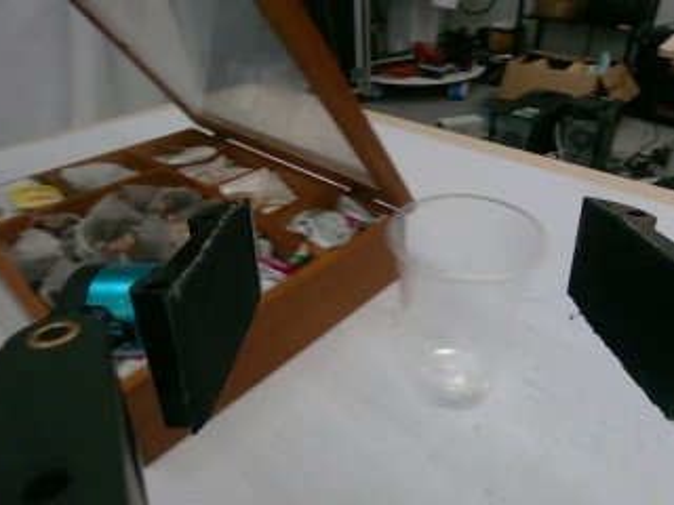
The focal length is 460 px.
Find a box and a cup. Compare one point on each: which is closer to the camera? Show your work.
Box: at (548, 72), depth ≈ 238.7 cm
Cup: at (464, 238), depth ≈ 24.1 cm
Comparison: 24.1 < 238.7
Answer: cup
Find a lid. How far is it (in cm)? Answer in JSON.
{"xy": [234, 55], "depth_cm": 28.4}
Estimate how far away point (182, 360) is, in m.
0.074
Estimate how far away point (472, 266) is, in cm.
24.7
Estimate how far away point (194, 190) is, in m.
0.331
